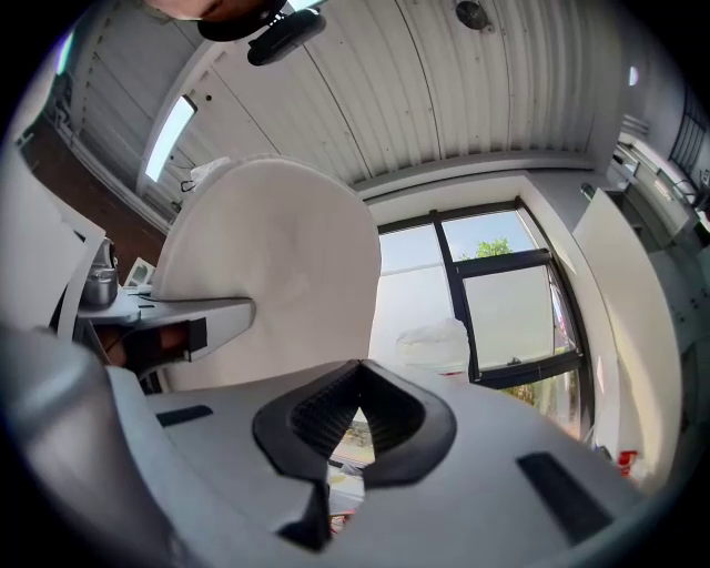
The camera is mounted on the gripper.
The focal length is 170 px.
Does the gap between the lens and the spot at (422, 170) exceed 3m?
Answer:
Nope.
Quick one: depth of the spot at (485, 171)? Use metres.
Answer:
The spot at (485, 171) sits 1.11m from the camera.
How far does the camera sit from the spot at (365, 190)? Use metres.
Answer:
The camera is separated from the spot at (365, 190) by 1.48m.
